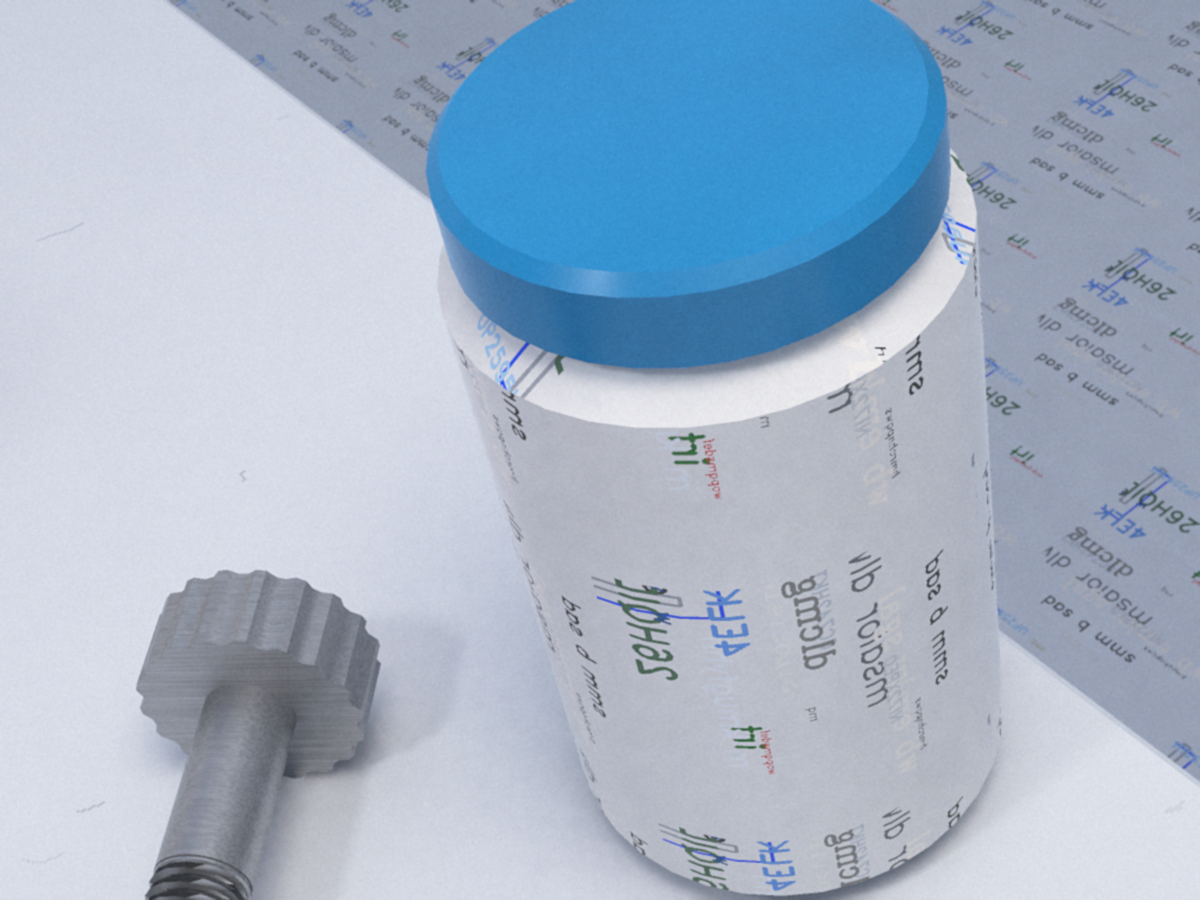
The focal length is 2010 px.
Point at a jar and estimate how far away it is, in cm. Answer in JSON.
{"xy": [736, 420], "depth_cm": 23.4}
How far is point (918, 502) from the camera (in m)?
0.26
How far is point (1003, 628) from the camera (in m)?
1.48
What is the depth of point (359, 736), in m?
0.34
